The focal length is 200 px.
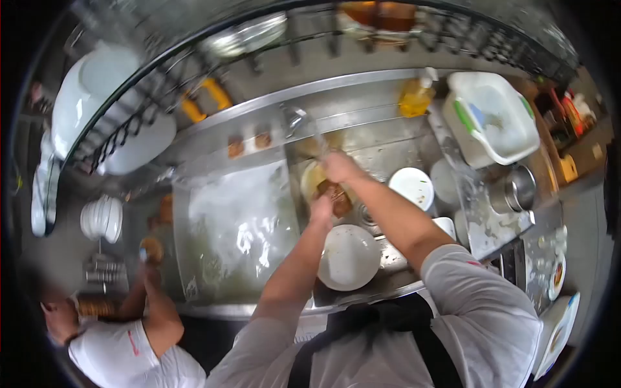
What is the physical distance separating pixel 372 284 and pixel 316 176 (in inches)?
18.73

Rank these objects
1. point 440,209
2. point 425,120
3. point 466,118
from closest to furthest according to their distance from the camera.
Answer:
1. point 466,118
2. point 425,120
3. point 440,209

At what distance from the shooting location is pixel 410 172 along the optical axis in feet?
2.423

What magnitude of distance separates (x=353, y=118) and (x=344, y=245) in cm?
44.4

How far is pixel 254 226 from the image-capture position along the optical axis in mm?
741

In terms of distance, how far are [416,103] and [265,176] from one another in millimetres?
611

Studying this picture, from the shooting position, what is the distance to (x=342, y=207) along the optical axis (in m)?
0.574

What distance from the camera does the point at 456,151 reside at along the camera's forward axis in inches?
21.93

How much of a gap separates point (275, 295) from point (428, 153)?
770mm

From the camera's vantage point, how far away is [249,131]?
66.8cm

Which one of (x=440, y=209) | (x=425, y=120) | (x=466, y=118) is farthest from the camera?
(x=440, y=209)

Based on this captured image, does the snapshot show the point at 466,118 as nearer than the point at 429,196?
Yes

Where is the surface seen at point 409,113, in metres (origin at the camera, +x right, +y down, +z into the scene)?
(0.330, -0.265, 0.610)

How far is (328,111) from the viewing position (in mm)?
623

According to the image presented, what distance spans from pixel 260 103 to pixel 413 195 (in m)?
0.644

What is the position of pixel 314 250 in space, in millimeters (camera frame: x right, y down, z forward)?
(-1, 140, 445)

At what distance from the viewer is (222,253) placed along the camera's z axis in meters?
0.727

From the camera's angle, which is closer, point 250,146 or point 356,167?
point 356,167

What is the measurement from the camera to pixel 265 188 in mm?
759

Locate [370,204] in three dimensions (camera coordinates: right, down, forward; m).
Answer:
(0.120, 0.033, 0.421)

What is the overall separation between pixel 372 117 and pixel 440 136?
0.260m

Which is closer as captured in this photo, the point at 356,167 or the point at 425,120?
the point at 356,167

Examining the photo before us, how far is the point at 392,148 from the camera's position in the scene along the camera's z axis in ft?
2.616
